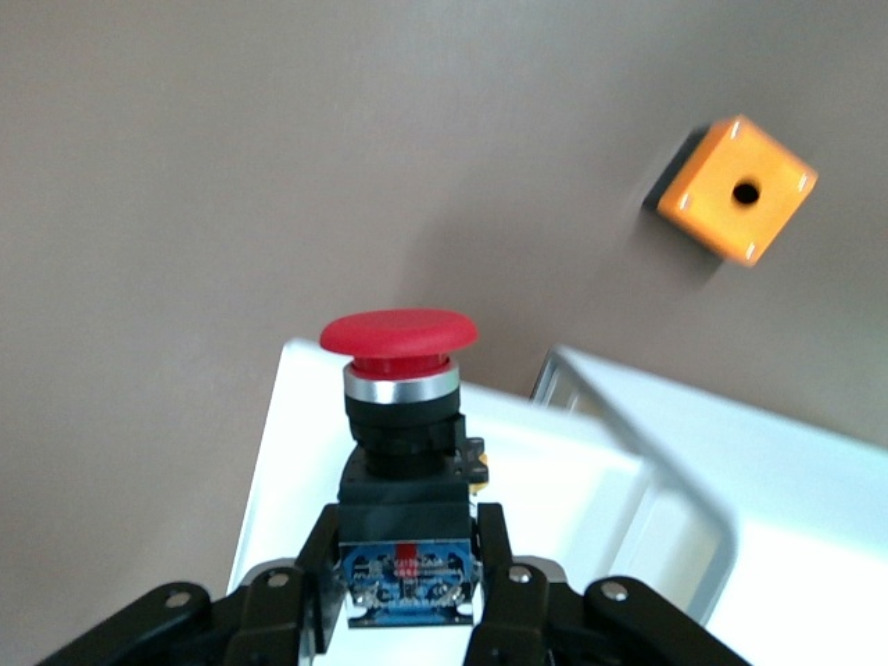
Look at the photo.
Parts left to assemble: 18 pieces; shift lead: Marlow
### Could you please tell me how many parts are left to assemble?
18 pieces

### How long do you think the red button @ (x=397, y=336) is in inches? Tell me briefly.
I'd say 1.5 inches.

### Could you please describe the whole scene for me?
A black gripper is holding a push-button assembly with a red mushroom-shaped top, a silver ring and a black body. White plastic containers are below it, and a yellow-orange box with a black base and a round hole sits on a plain greyish-brown surface.

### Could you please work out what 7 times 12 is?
84

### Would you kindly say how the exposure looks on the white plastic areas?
Very bright, partly washed out

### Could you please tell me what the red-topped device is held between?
The black gripper fingers

